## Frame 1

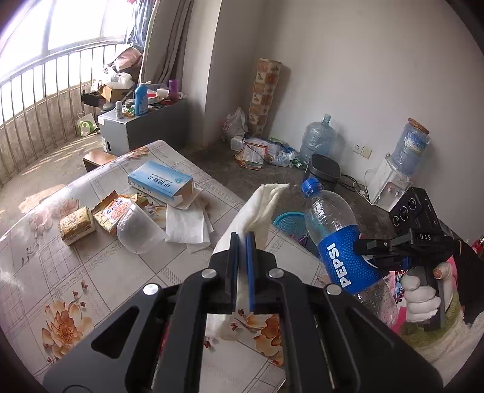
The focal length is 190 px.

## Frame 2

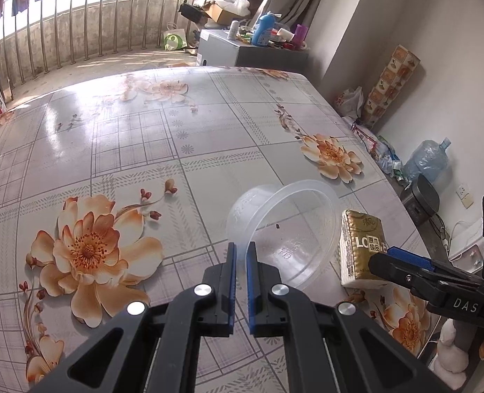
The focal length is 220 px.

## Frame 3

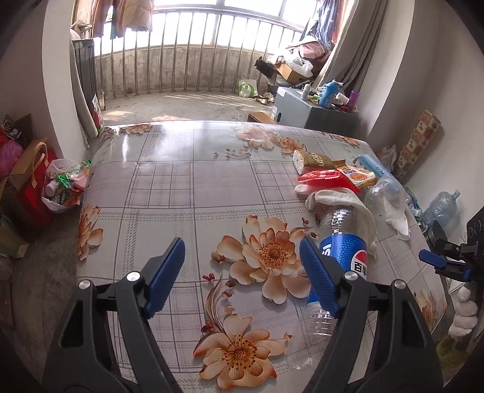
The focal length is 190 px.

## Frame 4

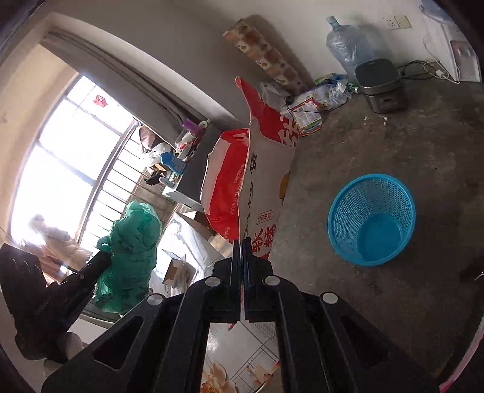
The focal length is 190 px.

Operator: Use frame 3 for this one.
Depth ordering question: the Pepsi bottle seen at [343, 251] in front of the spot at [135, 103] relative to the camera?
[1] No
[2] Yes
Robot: [2]
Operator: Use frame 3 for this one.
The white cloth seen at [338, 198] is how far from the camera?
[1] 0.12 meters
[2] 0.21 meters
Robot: [2]
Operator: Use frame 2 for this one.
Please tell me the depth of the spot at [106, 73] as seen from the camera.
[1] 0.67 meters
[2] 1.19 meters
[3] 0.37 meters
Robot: [2]
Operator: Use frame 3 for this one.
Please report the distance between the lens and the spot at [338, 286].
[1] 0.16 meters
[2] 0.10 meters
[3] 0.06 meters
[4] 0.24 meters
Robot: [3]
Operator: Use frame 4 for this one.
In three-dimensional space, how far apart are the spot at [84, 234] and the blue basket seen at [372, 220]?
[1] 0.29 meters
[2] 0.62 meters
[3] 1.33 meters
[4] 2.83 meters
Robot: [4]
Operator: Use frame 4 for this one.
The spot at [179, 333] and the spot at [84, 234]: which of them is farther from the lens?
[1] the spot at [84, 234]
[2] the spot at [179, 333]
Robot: [1]
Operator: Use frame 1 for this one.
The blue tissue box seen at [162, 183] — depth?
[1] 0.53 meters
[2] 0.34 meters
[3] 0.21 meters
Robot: [2]
